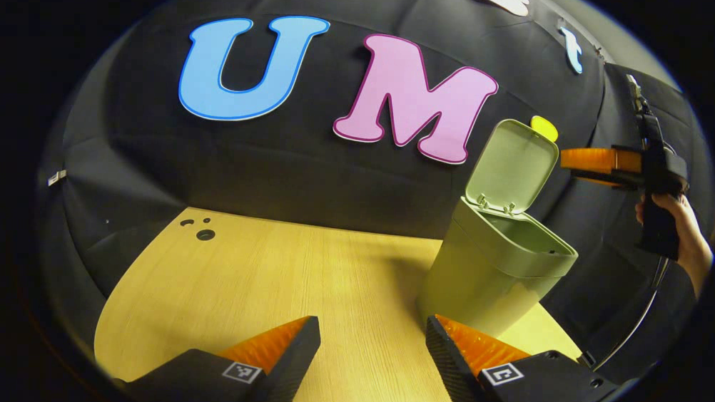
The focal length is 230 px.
<question>The desk at x=271, y=277 is how far from the camera? Reply in plain English.</question>
<answer>It's 44.8 centimeters away.</answer>
<question>The upright lid at x=513, y=166 and the surface at x=544, y=112: which is further from the camera? Reply in plain English.</question>
<answer>the surface at x=544, y=112</answer>
<question>Distance from the surface at x=285, y=194 to the surface at x=414, y=253? Reply in plain English.</question>
<answer>Looks like 42.5 centimeters.</answer>
<question>For this image, is the surface at x=414, y=253 less than 36 centimeters away from the camera? Write 1 for yes and 0 for no.</question>
<answer>0</answer>
<question>How far does the surface at x=487, y=274 lie from the point of view of this shot? Reply in plain English.</question>
<answer>Close to 28.0 centimeters.</answer>
<question>What is the distance between the camera and the surface at x=327, y=142? Reply in plain English.</question>
<answer>Somewhere near 51.7 centimeters.</answer>
